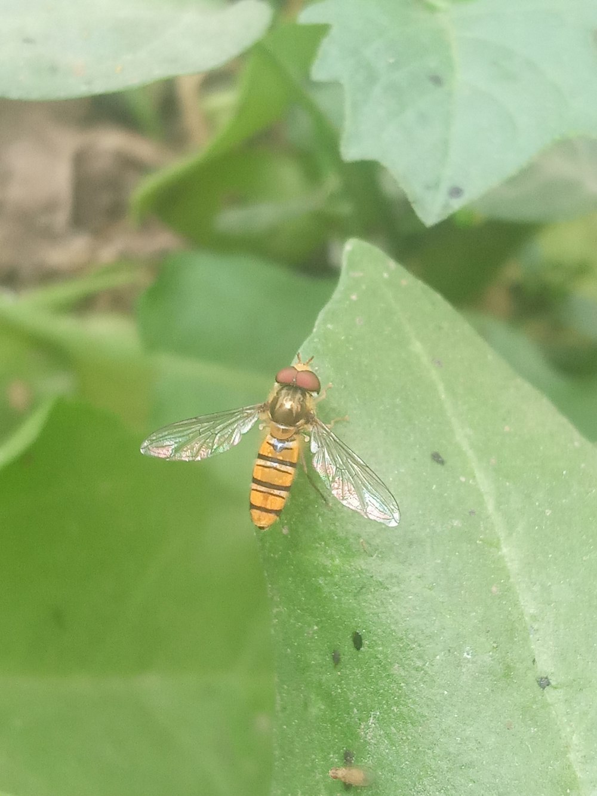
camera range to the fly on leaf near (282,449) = 7cm.
